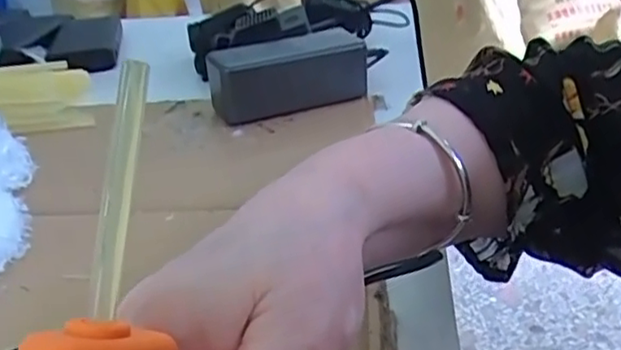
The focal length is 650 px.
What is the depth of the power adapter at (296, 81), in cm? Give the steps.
Edges: (209, 90), (366, 61)
Actual span ≈ 13.5 cm
Span in the image = √((366 - 209)² + (90 - 61)²) = 160 px
Depth = focal length · actual span / span in the image = 650 · 13.5 / 160 = 54.8 cm
